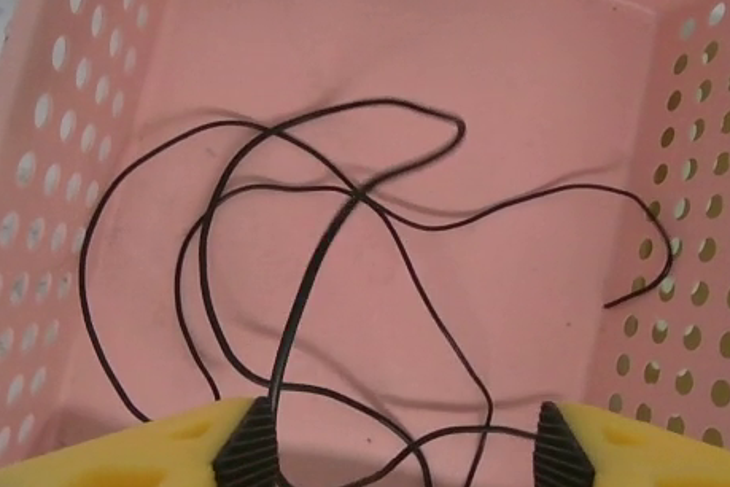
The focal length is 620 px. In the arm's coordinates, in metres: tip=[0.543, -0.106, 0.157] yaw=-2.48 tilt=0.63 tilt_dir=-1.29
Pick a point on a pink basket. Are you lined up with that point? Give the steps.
Pink basket: at (722, 260)
Going straight down, the gripper lands at: (311, 347)
Error right in the picture ≈ 0.123 m
Error up in the picture ≈ 0.033 m
Picture right, in the arm's axes = (cos(yaw), sin(yaw)) = (cos(-2.48), sin(-2.48)) = (-0.789, -0.614)
Picture up, in the arm's axes = (-sin(yaw), cos(yaw)) = (0.614, -0.789)
Move = error right · picture right + error up · picture up = 0.123 · (-0.789, -0.614) + 0.033 · (0.614, -0.789) = (-0.077, -0.102) m
Goal = tip + move = (0.543, -0.106) + (-0.077, -0.102) = (0.466, -0.208) m
Length of the move = √((-0.077)² + (-0.102)²) = 0.128 m
Lined up (within 0.02 m)? 0.128 ≥ 0.02, so no
